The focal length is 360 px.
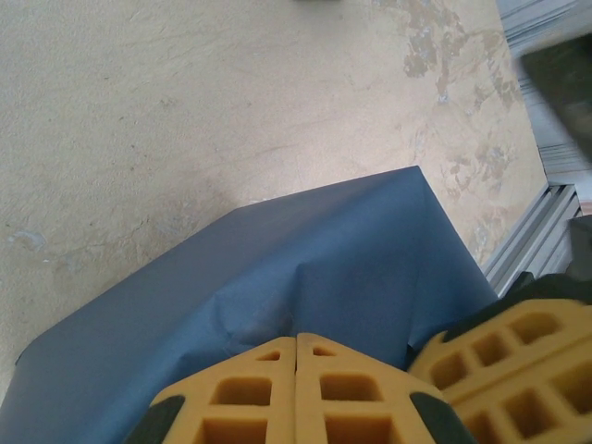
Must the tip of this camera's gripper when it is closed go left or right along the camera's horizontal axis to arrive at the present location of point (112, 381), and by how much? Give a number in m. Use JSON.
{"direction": "left", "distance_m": 0.043}

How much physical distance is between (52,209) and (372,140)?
24.7cm

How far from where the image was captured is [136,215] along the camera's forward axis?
211 mm

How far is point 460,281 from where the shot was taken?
4.79 inches

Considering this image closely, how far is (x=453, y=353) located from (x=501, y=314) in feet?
0.056

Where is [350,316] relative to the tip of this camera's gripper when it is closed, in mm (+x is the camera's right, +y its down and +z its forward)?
(16, -7, 8)

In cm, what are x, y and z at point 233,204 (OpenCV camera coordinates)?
(-4.0, -1.0, 24.6)

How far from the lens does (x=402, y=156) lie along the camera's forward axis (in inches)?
13.56

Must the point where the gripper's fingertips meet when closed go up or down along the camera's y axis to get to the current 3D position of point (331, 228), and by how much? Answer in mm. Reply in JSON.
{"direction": "up", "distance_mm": 32}

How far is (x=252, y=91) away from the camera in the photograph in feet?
0.838

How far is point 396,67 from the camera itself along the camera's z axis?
342 millimetres

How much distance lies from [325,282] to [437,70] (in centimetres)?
36.1

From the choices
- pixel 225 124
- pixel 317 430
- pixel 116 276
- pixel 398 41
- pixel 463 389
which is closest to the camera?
pixel 317 430

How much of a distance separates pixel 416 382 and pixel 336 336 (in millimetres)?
34

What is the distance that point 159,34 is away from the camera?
22.1cm

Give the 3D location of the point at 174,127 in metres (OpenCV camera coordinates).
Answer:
(-0.074, -0.058, 0.224)

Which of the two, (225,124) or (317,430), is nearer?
(317,430)

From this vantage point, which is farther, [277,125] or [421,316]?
[277,125]

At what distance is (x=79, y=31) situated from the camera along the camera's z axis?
19.6cm

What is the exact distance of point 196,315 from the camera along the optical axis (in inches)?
3.48

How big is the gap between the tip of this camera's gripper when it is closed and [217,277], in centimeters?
3.1

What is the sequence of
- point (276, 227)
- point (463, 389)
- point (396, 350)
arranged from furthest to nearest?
point (276, 227) → point (396, 350) → point (463, 389)

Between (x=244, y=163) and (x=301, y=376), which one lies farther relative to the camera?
(x=244, y=163)

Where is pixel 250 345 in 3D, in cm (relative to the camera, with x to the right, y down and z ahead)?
(-1.0, 3.1, 8.7)

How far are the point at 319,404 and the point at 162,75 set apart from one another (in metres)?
0.218

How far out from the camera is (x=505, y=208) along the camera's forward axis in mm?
453

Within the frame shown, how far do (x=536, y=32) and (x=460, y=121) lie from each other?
0.787ft
